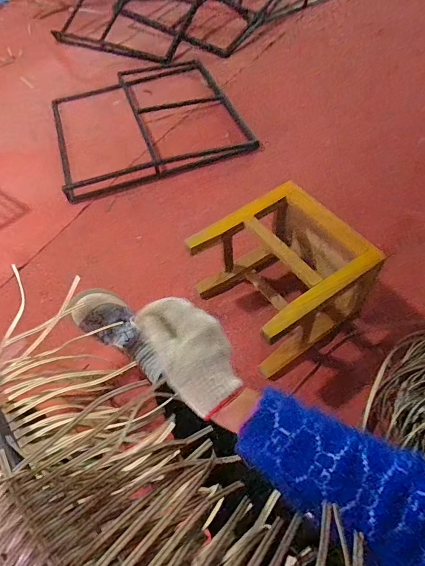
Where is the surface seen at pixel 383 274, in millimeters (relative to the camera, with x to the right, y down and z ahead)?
(547, -29, 1187)

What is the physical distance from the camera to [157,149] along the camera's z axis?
121.8cm

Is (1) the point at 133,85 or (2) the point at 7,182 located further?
(1) the point at 133,85

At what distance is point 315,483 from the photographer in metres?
0.33

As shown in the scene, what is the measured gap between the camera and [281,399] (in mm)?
356

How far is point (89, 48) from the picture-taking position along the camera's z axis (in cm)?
171.6

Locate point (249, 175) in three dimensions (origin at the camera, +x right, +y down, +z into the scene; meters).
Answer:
(0.108, -0.313, 1.085)

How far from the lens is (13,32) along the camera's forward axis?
1.90 m

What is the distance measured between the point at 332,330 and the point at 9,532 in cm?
66.3

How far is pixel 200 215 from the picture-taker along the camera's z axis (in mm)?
1023

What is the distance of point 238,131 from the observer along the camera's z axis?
125.5 centimetres

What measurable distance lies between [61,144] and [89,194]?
312mm

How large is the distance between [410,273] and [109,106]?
3.935 feet

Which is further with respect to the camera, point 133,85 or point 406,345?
point 133,85

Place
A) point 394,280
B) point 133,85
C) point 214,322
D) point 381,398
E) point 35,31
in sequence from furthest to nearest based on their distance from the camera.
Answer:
point 35,31
point 133,85
point 394,280
point 381,398
point 214,322

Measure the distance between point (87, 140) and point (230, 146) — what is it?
0.50 meters

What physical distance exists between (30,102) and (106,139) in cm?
47.0

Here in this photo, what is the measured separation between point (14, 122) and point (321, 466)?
156.9 cm

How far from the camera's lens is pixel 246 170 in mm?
1110

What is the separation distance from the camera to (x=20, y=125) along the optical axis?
1.39 m

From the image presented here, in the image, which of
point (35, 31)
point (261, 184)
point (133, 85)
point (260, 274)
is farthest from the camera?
point (35, 31)

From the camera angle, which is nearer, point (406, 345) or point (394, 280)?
point (406, 345)

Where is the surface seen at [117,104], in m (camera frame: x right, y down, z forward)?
(-0.354, -0.667, 1.386)
